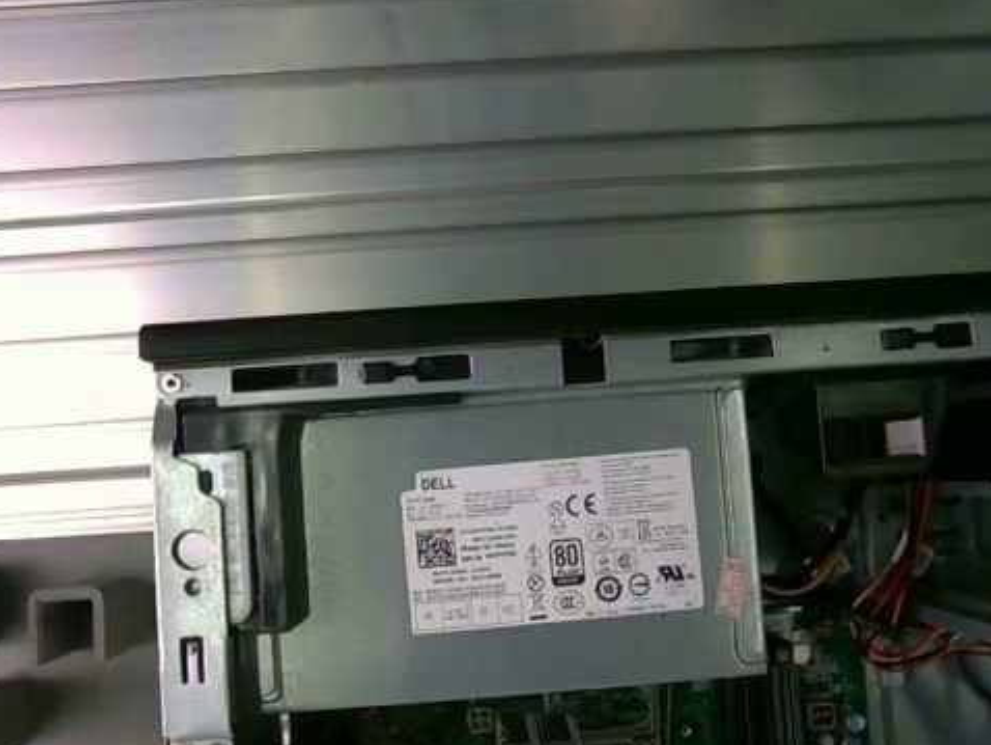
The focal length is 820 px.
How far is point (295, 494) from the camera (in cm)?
21.1
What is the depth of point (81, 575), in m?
0.364
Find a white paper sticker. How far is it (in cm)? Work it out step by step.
Location: (564, 538)
Opposite edges: (407, 556), (696, 528)
Span in the image = √((696 − 407)² + (556 − 528)²) = 290 px
Physical span ≈ 7.7 cm
Depth = focal length × physical span / span in the image = 820 × 7.7 / 290 = 21.8 cm
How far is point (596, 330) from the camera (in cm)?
20.9
